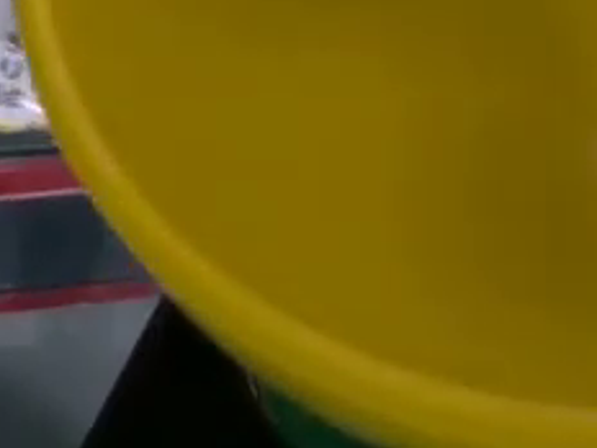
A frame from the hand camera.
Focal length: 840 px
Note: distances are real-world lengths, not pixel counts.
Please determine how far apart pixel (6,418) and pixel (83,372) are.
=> approximately 105 millimeters
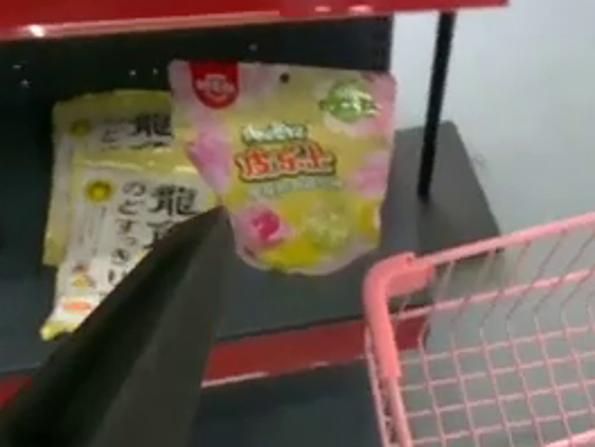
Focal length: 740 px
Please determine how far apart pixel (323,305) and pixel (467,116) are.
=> approximately 876 millimeters
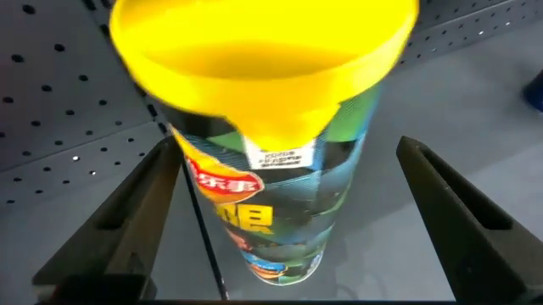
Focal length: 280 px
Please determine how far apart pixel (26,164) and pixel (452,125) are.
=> approximately 443 millimeters
